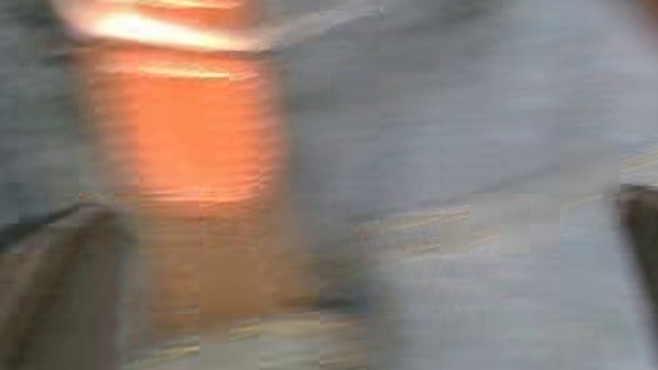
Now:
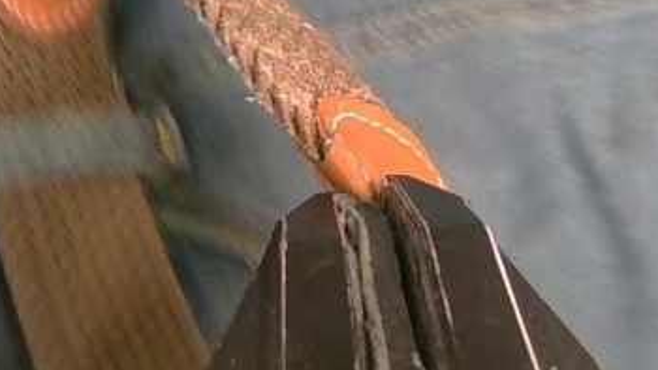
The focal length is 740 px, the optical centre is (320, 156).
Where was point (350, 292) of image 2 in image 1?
moved
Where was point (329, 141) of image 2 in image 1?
moved
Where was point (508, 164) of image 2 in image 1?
out of view
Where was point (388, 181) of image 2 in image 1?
moved
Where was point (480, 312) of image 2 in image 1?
on the gripper
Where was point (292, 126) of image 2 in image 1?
moved
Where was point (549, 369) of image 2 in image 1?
on the gripper
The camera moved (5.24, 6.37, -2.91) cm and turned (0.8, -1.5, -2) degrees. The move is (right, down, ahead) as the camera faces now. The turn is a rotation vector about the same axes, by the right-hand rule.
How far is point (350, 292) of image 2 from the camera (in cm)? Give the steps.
Match in image 1: it moved, so can't triangulate
Estimated depth ≈ 6.9 cm
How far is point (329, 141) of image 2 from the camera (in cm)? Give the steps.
Match in image 1: it moved, so can't triangulate
Estimated depth ≈ 9.2 cm
